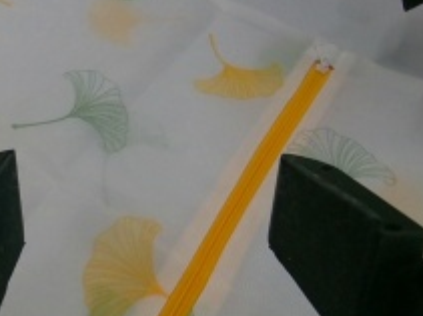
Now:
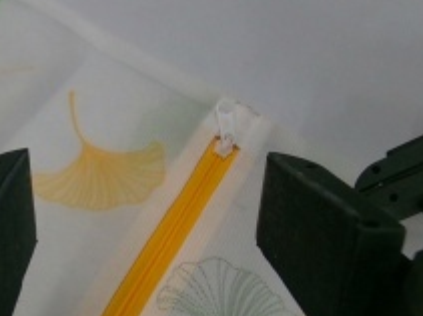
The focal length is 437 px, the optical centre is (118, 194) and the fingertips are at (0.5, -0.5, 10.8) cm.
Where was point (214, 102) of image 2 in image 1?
[312, 41]
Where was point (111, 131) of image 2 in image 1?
[242, 56]
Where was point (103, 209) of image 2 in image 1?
[244, 98]
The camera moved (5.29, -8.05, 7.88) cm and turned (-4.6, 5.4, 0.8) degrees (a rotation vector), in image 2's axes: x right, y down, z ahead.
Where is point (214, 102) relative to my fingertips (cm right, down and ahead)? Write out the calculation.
Same point in image 1: (312, 41)
Lens distortion: small
Corrected for the turn = (312, 41) rotated by (4.6, -5.4, -0.8) degrees = (267, 4)
Parallax in y = 4 - 102 = -98 px
Pixels from centre = 4 - 194 = -190 px
Depth = (focal length * move down - pixels from centre * move ahead) / parallax = (437 * (-8.05) - (-190) * 7.88) / (-98) = (-3517.85 - (-1497.2)) / (-98) = -2020.65 / (-98) = 20.6 cm
Right of the camera = (x - centre x) * depth / focal length = (214 - 118) * 20.6 / 437 = 4.5 cm
Down from the camera = (y - centre y) * depth / focal length = (102 - 194) * 20.6 / 437 = -4.3 cm
From the fingertips = (right, down, depth) - fingertips = (4.5, -4.3, 20.6) - (0.5, -0.5, 10.8) = (4.0, -3.8, 9.8) cm
Between the fingers? no
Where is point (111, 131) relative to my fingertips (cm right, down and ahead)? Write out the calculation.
Same point in image 1: (242, 56)
Lens distortion: small
Corrected for the turn = (242, 56) rotated by (4.6, -5.4, -0.8) degrees = (199, 18)
Parallax in y = 18 - 131 = -113 px
Pixels from centre = 18 - 194 = -176 px
Depth = (focal length * move down - pixels from centre * move ahead) / parallax = (437 * (-8.05) - (-176) * 7.88) / (-113) = (-3517.85 - (-1386.88)) / (-113) = -2130.97 / (-113) = 18.9 cm
Right of the camera = (x - centre x) * depth / focal length = (111 - 118) * 18.9 / 437 = -0.3 cm
Down from the camera = (y - centre y) * depth / focal length = (131 - 194) * 18.9 / 437 = -2.7 cm
From the fingertips = (right, down, depth) - fingertips = (-0.3, -2.7, 18.9) - (0.5, -0.5, 10.8) = (-0.8, -2.2, 8.1) cm
Between the fingers? no
